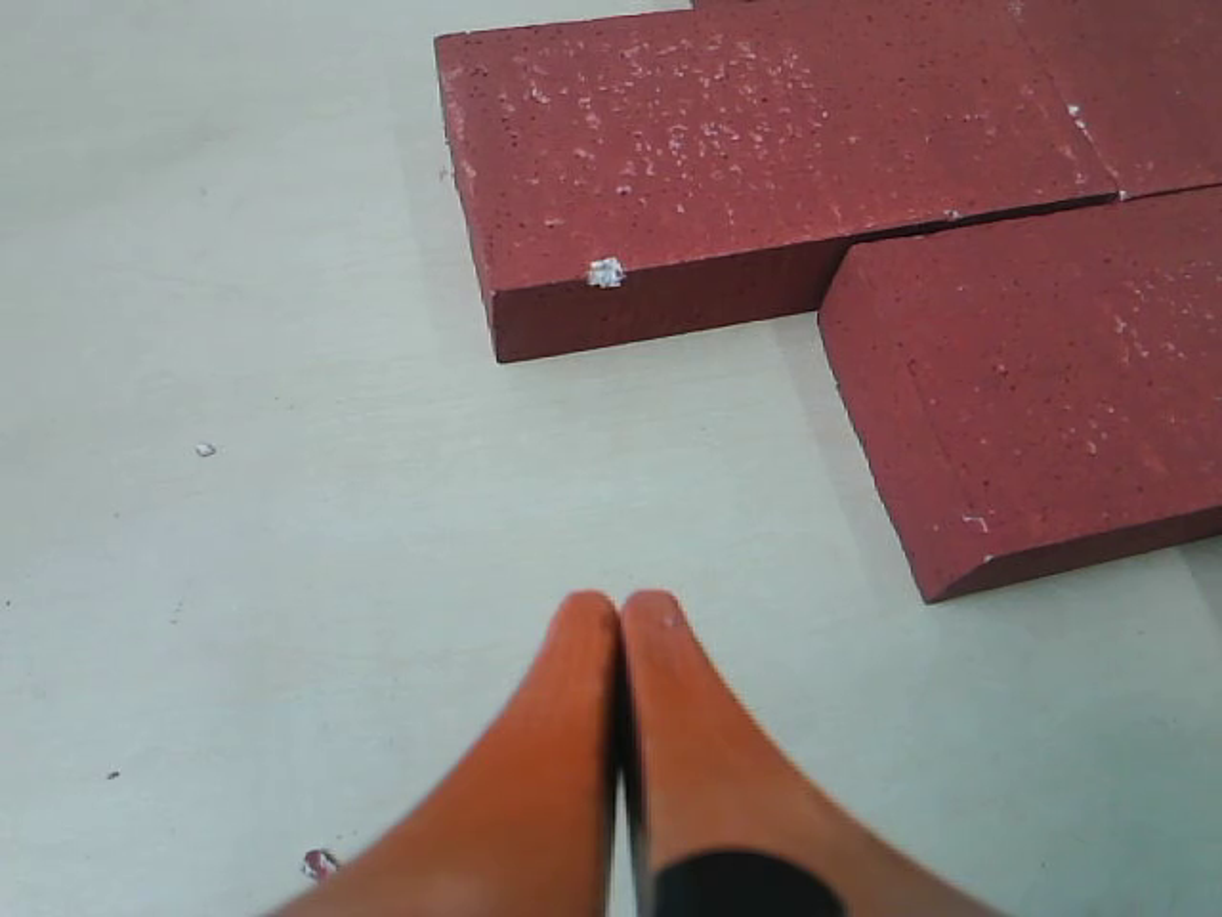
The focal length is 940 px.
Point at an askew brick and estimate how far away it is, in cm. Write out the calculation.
Position in the image: (1028, 363)
Edge pixels: (1014, 220), (1071, 567)
Span in pixels = sqrt((1071 - 1014)^2 + (567 - 220)^2) = 352 px
Actual span ≈ 12.5 cm
Depth = focal length * actual span / span in pixels = 940 * 12.5 / 352 = 33.4 cm
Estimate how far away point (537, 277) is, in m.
0.32
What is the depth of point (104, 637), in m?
0.30
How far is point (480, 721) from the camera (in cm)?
29.6
